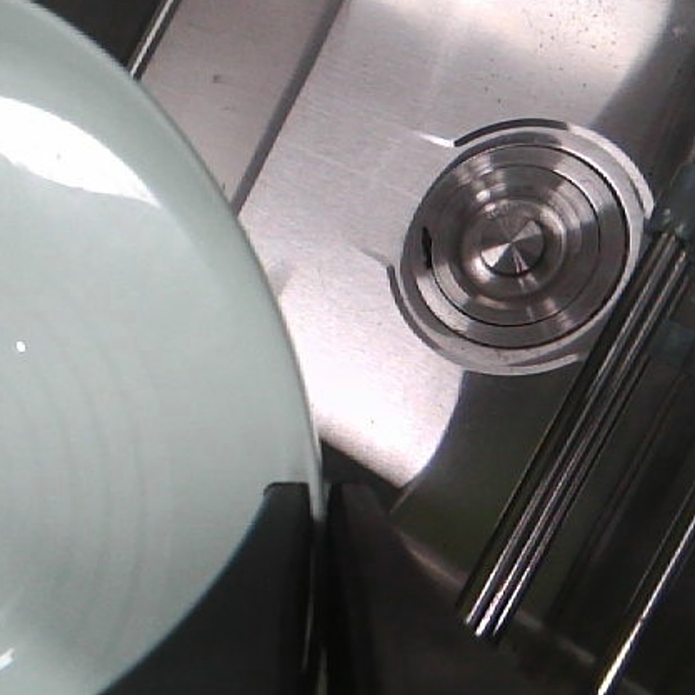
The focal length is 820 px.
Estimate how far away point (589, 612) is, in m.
0.373
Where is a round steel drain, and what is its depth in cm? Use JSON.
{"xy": [520, 245], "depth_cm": 41.5}
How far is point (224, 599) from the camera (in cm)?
8.3
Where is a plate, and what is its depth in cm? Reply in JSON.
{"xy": [47, 397], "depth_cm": 14.3}
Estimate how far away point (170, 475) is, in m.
0.136
